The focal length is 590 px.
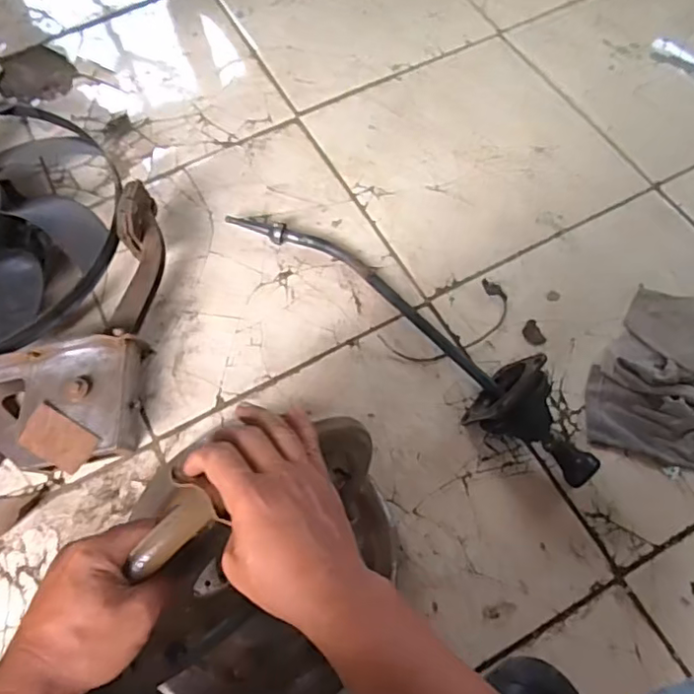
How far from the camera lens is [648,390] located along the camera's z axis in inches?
28.48

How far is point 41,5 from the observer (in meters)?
1.041

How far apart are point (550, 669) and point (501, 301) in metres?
0.437

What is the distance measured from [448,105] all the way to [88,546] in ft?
2.676

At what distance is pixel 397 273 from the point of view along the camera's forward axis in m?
0.820

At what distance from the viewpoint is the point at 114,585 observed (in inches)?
13.72

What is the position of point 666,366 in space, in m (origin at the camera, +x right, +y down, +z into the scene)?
(0.396, 0.024, 0.725)

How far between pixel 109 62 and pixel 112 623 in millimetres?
947

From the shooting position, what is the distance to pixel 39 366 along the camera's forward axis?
69.5 centimetres

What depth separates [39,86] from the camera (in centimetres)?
97.3

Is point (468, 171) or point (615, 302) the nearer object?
point (615, 302)

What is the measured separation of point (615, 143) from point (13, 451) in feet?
3.063

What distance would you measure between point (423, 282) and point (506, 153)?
249 millimetres

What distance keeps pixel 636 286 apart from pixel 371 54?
56.2 centimetres

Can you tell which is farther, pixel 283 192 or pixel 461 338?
pixel 283 192

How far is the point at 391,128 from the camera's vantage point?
35.65 inches

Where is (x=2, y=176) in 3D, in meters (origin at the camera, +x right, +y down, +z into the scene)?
(-0.507, -0.250, 0.862)

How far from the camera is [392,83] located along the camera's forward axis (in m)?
0.942

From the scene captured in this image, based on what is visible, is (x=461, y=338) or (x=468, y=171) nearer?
(x=461, y=338)

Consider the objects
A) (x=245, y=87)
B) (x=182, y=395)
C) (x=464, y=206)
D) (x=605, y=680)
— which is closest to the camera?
(x=605, y=680)

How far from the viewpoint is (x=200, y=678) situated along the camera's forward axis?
0.596 meters

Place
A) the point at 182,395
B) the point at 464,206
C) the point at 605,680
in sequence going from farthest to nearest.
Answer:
the point at 464,206, the point at 182,395, the point at 605,680

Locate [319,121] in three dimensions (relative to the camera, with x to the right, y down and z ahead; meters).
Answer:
(-0.043, -0.353, 0.920)
